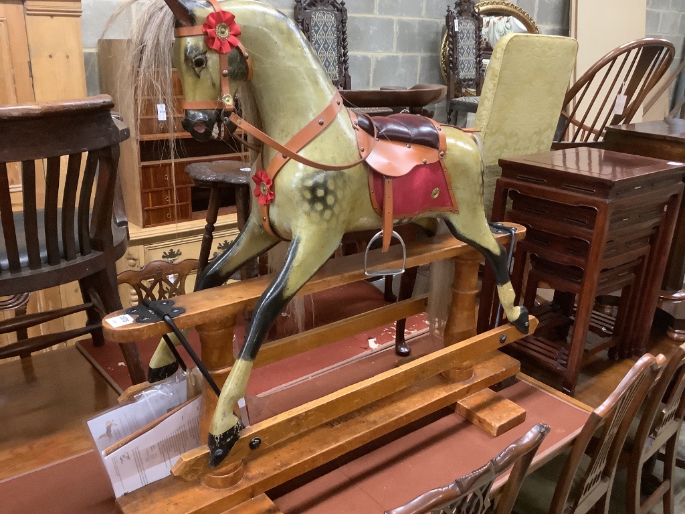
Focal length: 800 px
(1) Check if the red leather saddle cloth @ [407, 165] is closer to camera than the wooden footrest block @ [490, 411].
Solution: yes
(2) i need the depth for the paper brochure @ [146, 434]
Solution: approximately 174.2 cm
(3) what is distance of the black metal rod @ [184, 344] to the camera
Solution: approximately 167.0 cm
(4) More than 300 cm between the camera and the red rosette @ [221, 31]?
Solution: no
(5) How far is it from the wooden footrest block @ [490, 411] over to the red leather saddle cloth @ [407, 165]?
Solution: approximately 76.7 cm
